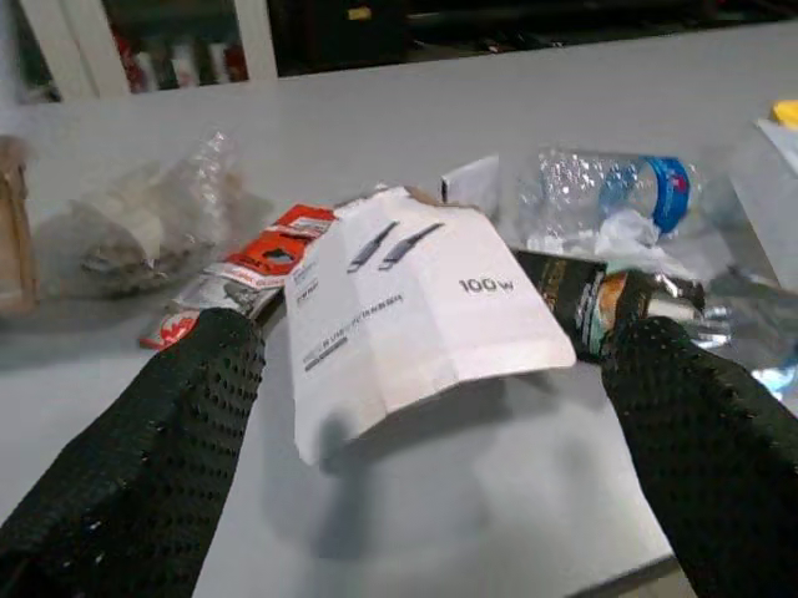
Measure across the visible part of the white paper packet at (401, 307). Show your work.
True span ≈ 9.9 cm
Edge pixels: (291, 352), (517, 261)
Apparent span = √((517 − 291)² + (352 − 261)²) = 244 px
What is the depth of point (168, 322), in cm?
25.3
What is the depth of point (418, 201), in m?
0.240
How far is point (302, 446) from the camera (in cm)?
17.3
